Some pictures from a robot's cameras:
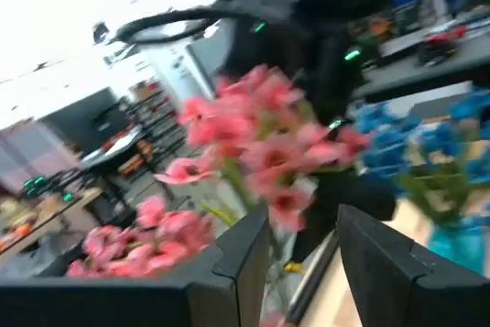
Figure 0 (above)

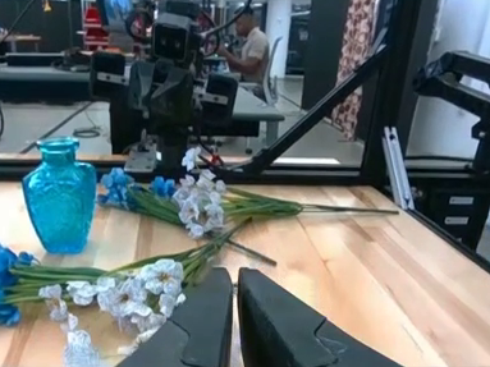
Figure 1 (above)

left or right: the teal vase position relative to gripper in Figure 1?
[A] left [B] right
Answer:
[A] left
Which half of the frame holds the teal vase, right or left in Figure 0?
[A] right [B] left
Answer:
[A] right
